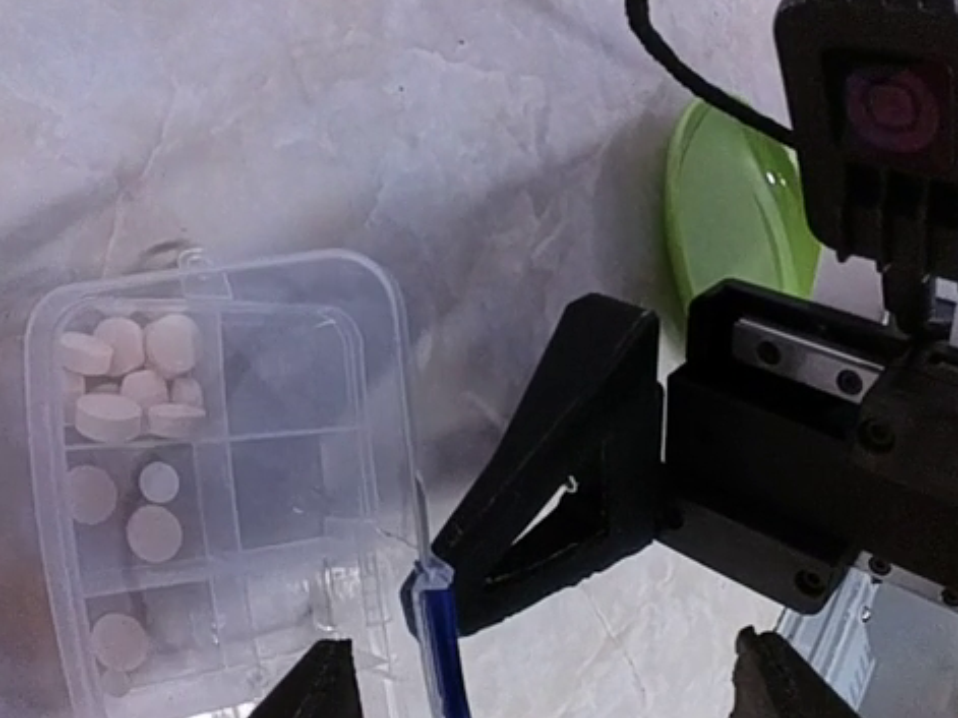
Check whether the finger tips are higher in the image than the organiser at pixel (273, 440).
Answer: no
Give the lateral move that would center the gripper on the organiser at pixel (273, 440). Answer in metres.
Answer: 0.06 to the left
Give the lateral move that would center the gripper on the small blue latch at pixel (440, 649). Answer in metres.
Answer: 0.02 to the left
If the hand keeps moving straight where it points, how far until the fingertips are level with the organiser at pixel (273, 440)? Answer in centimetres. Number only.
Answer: 5
